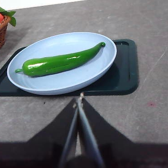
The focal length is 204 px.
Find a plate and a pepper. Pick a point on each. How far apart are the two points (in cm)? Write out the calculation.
Plate: pixel (99, 64), depth ≈ 36.8 cm
Pepper: pixel (58, 62), depth ≈ 36.2 cm
Offset across the image ≈ 7.4 cm
Depth offset = 36.8 - 36.2 = 0.6 cm
Total distance = √(offset across the image² + depth offset²) = √(7.4² + 0.6²) = 7.4 cm
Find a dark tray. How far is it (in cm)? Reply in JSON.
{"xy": [127, 69], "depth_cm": 34.8}
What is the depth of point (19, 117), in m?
0.304
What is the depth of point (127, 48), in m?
0.406
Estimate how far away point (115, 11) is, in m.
0.593
